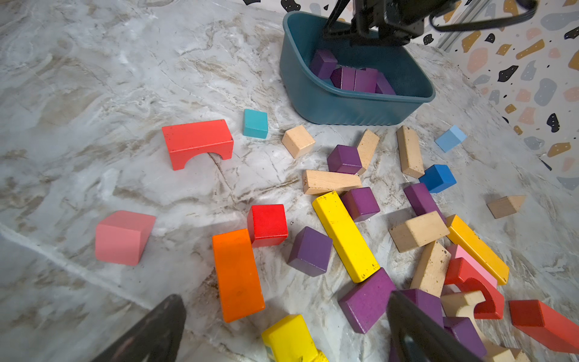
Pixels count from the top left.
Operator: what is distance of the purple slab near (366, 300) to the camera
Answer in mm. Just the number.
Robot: 188
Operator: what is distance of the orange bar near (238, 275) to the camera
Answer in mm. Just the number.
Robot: 151
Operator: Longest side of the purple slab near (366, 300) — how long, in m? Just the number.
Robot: 0.058
